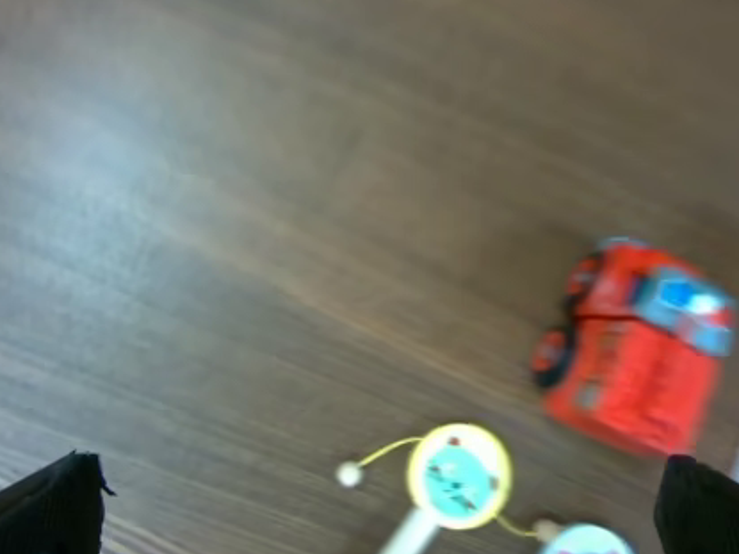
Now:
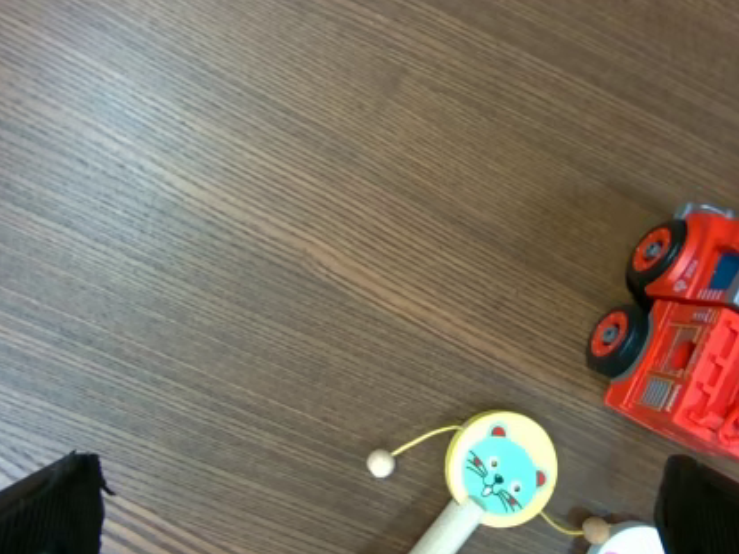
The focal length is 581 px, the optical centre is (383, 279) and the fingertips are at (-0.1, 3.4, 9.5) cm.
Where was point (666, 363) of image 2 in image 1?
[592, 371]
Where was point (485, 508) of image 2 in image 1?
[444, 512]
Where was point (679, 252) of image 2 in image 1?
[599, 277]
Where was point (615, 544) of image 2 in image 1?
[564, 542]
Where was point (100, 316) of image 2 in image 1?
[95, 346]
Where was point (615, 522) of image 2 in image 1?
[563, 523]
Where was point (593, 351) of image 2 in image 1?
[535, 367]
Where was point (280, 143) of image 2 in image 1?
[256, 194]
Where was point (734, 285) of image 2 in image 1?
[641, 302]
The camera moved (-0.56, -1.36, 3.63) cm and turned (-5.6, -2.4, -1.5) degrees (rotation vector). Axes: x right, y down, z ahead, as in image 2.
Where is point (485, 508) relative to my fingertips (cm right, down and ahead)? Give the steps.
Same point in image 1: (444, 512)
Lens distortion: small
Without the rotation = (444, 512) rotated by (5.6, 2.4, 1.5) degrees = (461, 451)
Shift in y = 451 - 508 = -57 px
Pixels from centre = 451 - 279 = 172 px
Depth = (focal length × move down - pixels from centre × move ahead) / shift = (581 × (-1.36) - 172 × 3.63) / (-57) = (-790.16 - 624.36) / (-57) = -1414.52 / (-57) = 24.8 cm
Right of the camera = (x - centre x) × depth / focal length = (485 - 383) × 24.8 / 581 = 4.4 cm
Down from the camera = (y - centre y) × depth / focal length = (508 - 279) × 24.8 / 581 = 9.8 cm
Offset = (right, down, depth) - fingertips = (4.4, 9.8, 24.8) - (-0.1, 3.4, 9.5) = (4.5, 6.4, 15.3) cm
Is that point where the fingertips would close? no
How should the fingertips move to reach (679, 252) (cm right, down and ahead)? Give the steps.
Same point in image 1: (599, 277)
Lens distortion: small
Without the rotation = (599, 277) rotated by (5.6, 2.4, 1.5) degrees = (629, 226)
Shift in x = 629 - 679 = -50 px
Pixels from centre = 629 - 383 = 246 px
Depth = (focal length × move right - pixels from centre × move ahead) / shift = (581 × (-0.56) - 246 × 3.63) / (-50) = (-325.36 - 892.98) / (-50) = -1218.34 / (-50) = 24.4 cm
Right of the camera ≈ 12.6 cm
Down from the camera ≈ -1.2 cm
Offset = (right, down, depth) - fingertips = (12.6, -1.2, 24.4) - (-0.1, 3.4, 9.5) = (12.7, -4.6, 14.9) cm
Is that point where the fingertips would close? no
